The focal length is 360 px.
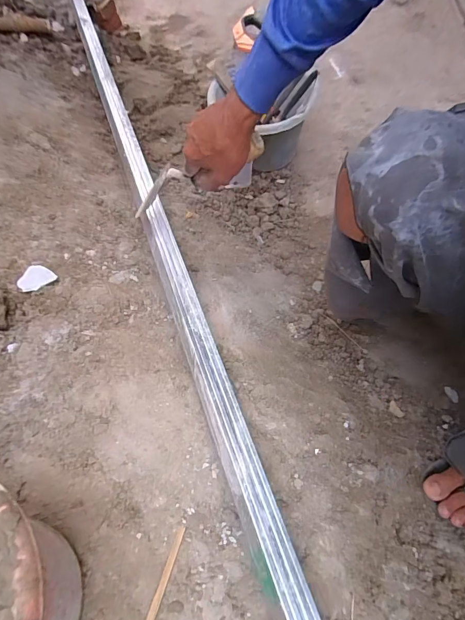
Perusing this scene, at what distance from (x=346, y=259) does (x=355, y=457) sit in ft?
0.96

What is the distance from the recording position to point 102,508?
442 millimetres

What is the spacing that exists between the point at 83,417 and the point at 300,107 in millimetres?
730

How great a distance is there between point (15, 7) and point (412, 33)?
3.601 ft

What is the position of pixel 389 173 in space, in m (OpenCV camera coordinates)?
(0.126, -0.106, 0.289)

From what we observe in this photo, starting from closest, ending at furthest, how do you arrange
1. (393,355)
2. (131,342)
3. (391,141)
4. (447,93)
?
1. (391,141)
2. (131,342)
3. (393,355)
4. (447,93)

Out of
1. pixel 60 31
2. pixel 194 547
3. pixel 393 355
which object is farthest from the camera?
pixel 60 31

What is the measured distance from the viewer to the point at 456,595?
0.41m

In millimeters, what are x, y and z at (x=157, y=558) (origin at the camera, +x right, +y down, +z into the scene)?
(-91, 308, 427)

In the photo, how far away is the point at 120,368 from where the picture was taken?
0.54m

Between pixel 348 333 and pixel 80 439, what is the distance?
48.8 centimetres

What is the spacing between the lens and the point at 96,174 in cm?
84.4

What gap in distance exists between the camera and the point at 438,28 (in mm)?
1021

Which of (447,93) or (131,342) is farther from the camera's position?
(447,93)

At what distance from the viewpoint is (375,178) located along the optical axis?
29.8 centimetres

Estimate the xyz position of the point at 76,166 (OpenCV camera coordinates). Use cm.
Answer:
(-33.0, -30.1, 84.7)

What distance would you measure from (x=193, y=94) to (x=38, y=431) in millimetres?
1010

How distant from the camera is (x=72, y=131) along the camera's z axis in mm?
946

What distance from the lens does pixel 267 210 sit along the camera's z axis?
869 mm

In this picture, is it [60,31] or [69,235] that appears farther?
[60,31]

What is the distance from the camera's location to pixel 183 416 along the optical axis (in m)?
0.51

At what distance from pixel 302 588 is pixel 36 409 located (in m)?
0.39

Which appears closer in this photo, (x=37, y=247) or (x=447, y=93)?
(x=37, y=247)
